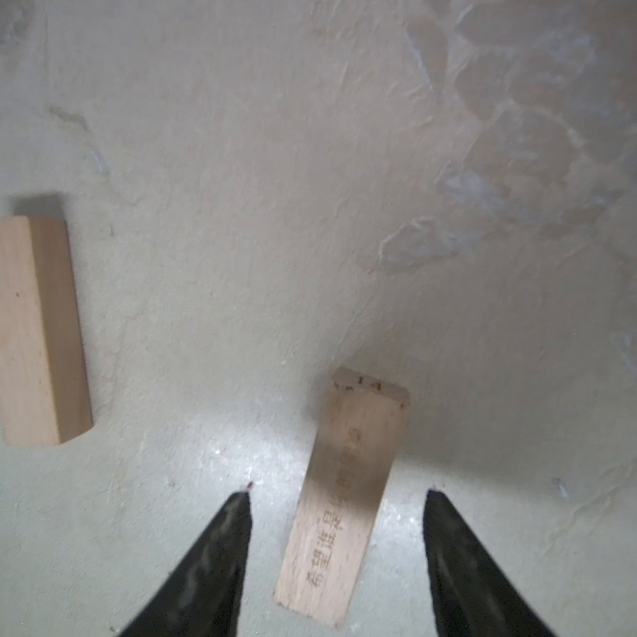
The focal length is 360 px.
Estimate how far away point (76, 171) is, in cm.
13.1
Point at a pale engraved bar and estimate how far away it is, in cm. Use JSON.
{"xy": [341, 496], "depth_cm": 11.1}
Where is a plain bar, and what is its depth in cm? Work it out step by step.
Position in the image: (29, 331)
Edges: (16, 216), (48, 445)
Span in pixels = √((48 − 16)² + (445 − 216)²) = 231 px
Physical span ≈ 7.5 cm
Distance = focal length × physical span / span in pixels = 360 × 7.5 / 231 = 11.7 cm
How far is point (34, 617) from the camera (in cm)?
15.4
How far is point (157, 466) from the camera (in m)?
0.14
